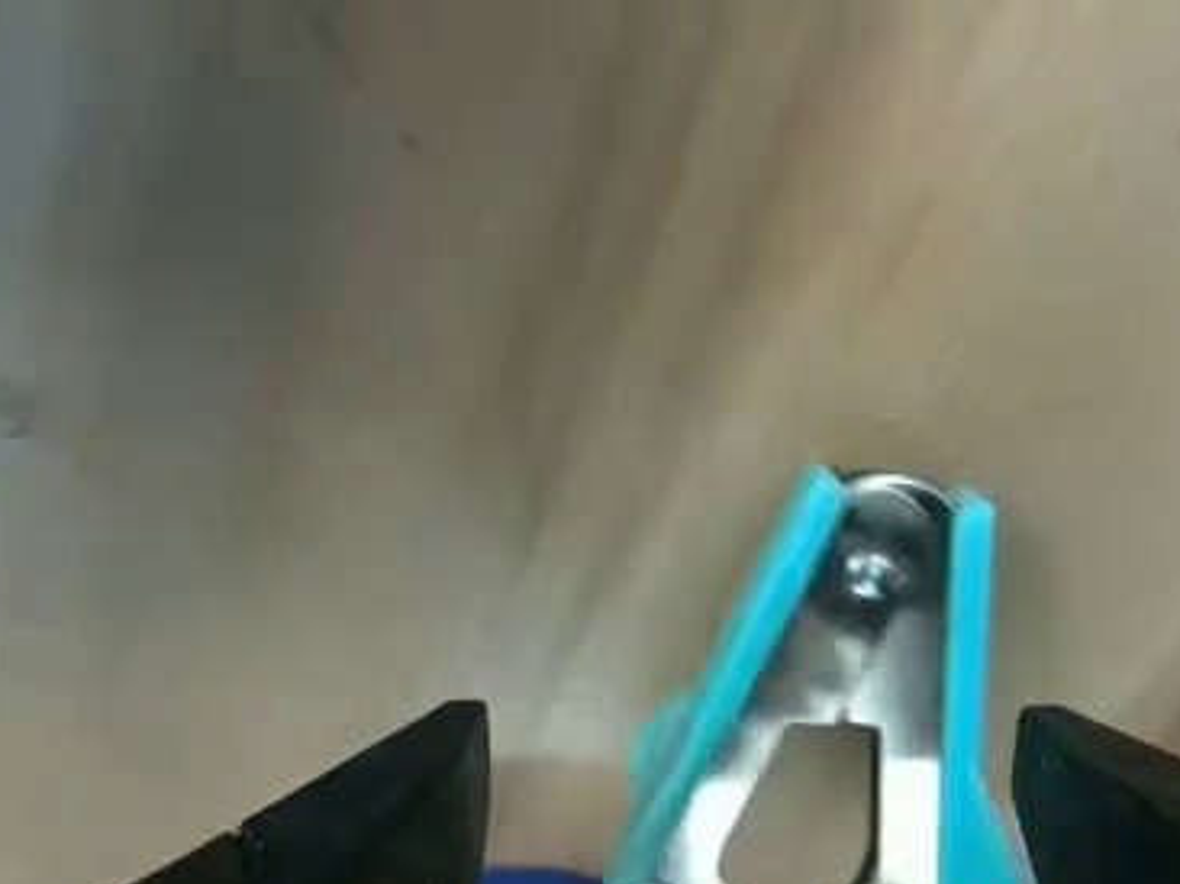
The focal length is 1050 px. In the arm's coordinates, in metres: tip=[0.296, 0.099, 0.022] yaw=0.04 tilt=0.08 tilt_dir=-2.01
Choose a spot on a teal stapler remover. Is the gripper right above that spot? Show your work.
Teal stapler remover: pixel (904, 663)
Going straight down, the gripper lands at: (752, 692)
Error right in the picture ≈ 0.017 m
Error up in the picture ≈ 0.005 m
Picture right, in the arm's axes = (cos(yaw), sin(yaw)) = (cos(0.04), sin(0.04)) = (0.999, 0.040)
Picture up, in the arm's axes = (-sin(yaw), cos(yaw)) = (-0.040, 0.999)
Move = error right × picture right + error up × picture up = 0.017 × (0.999, 0.040) + 0.005 × (-0.040, 0.999) = (0.017, 0.006) m
New position = tip + move = (0.296, 0.099) + (0.017, 0.006) = (0.313, 0.105) m
Distance to move = √(0.017² + 0.006²) = 0.018 m
Lined up (within 0.02 m)? 0.018 < 0.02, so yes
